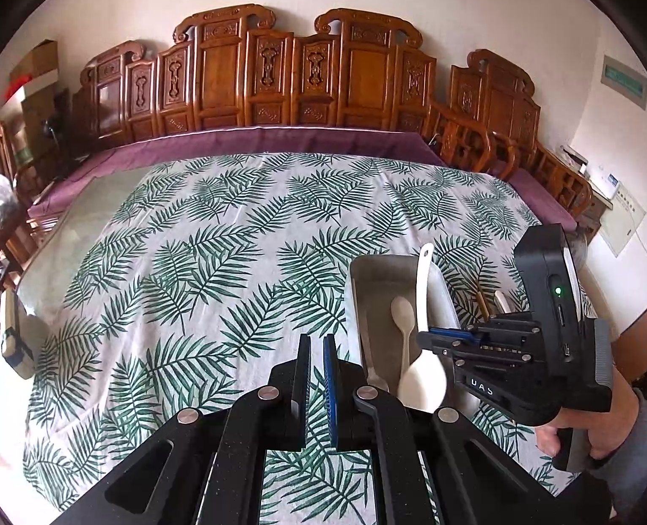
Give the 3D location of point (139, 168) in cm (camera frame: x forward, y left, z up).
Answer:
(56.9, 51.9, 27.6)

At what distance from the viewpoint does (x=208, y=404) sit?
8.86 inches

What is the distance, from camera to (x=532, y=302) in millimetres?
106

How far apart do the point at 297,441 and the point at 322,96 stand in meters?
1.295

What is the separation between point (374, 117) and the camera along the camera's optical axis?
1.116m

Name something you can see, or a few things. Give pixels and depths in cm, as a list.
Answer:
- counter [216, 260]: 35.8 cm

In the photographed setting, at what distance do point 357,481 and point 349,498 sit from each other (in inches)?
0.80

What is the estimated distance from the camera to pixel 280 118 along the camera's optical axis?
110.2 cm

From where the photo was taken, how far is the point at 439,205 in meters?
0.519

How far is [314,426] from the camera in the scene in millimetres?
224

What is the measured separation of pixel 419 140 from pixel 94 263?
4.212ft

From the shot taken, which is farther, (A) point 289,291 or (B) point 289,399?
(A) point 289,291

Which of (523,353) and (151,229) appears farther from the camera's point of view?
(151,229)

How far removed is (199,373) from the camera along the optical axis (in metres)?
0.247

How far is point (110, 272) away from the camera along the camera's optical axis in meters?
0.326

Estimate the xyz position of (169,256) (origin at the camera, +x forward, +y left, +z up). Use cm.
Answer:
(35.5, 23.9, 1.3)

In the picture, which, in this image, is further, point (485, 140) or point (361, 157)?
point (485, 140)

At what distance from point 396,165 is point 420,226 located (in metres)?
0.251
